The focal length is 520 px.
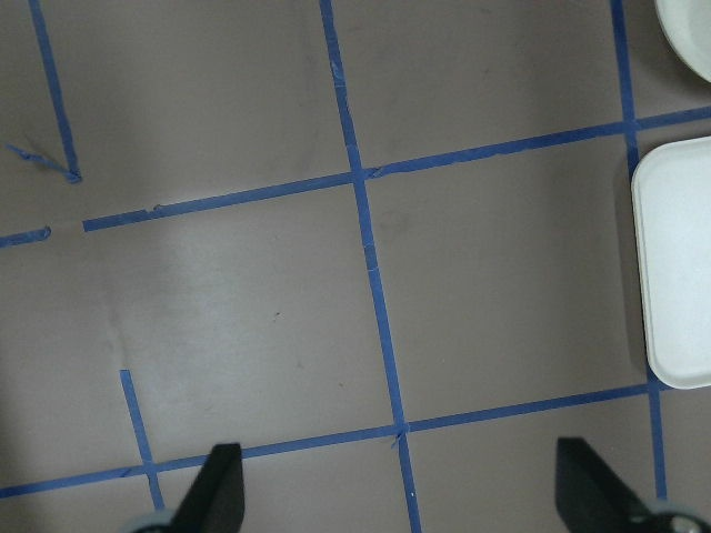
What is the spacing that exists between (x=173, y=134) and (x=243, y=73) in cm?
8.1

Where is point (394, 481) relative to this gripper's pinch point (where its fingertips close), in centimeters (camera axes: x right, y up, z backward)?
(2.4, -15.0, -33.8)

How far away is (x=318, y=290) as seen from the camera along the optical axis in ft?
1.542

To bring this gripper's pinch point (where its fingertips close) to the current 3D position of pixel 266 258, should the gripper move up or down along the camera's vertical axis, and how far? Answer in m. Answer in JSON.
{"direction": "up", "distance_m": 0.065}

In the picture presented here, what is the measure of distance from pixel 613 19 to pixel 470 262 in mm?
235

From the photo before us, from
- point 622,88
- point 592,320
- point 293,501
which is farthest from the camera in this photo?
point 293,501

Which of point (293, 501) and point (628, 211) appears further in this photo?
point (293, 501)

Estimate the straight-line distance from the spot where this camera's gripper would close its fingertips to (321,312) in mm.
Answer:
317

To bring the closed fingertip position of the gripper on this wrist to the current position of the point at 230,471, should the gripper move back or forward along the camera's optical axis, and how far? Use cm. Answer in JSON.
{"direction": "back", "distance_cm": 2.8}

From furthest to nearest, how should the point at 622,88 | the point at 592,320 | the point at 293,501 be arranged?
the point at 293,501 → the point at 592,320 → the point at 622,88

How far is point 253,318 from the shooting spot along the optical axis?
475 millimetres

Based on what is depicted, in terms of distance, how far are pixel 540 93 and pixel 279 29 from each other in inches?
8.97

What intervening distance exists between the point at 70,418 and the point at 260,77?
0.365 meters

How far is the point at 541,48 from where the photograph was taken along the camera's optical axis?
43.4 centimetres

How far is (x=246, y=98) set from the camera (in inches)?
17.51

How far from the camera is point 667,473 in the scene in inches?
19.39

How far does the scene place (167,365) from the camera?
48.3cm

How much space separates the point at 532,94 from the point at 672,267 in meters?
0.198

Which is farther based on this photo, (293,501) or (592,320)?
(293,501)

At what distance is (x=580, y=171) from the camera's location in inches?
17.70

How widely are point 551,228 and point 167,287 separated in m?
0.349

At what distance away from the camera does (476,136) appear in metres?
0.447

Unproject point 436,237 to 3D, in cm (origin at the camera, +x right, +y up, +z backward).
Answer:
(7.0, 2.6, -46.1)

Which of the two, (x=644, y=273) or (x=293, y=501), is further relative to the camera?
(x=293, y=501)

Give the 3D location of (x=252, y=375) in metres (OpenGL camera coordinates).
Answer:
(-0.098, -0.102, -0.484)

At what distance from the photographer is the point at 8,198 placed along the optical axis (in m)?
0.460

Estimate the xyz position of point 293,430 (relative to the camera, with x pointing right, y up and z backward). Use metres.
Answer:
(-0.061, -0.156, -0.492)
